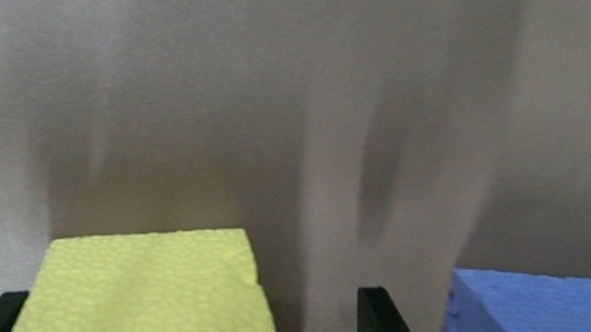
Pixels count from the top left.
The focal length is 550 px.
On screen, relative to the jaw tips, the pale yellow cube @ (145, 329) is lower.
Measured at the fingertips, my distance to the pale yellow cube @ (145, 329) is 0.046 m.
